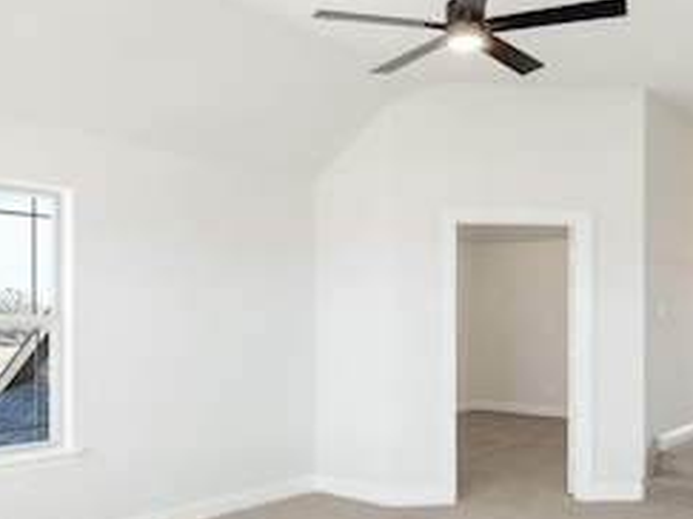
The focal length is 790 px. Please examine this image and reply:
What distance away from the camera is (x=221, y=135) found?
16.7ft

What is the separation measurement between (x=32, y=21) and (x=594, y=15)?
250cm

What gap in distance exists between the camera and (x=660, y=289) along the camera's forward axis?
5891 millimetres

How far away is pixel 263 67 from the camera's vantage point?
4.69 m

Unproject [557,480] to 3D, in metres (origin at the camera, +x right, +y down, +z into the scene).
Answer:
(1.66, 1.74, 5.98)

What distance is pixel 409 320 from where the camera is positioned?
546cm

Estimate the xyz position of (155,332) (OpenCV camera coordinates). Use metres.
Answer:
(-1.17, 0.47, 4.90)

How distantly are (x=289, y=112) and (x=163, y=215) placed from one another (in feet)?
3.39

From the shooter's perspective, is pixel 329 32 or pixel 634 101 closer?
pixel 329 32

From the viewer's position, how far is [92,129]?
4608mm

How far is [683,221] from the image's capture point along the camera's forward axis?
6328 mm

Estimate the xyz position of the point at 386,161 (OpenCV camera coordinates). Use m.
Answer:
(0.29, -0.66, 5.53)

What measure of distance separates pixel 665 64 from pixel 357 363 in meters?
2.85

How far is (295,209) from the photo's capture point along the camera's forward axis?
5852mm

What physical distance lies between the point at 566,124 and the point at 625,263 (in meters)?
1.07

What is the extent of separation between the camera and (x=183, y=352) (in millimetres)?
5051

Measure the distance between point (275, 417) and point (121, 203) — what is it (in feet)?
6.10

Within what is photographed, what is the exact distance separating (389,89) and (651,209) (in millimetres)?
2109

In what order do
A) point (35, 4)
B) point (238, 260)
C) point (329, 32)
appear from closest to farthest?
point (35, 4), point (329, 32), point (238, 260)

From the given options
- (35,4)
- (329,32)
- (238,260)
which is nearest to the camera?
(35,4)

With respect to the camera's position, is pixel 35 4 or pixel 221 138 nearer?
pixel 35 4

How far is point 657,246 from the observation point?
19.2 ft
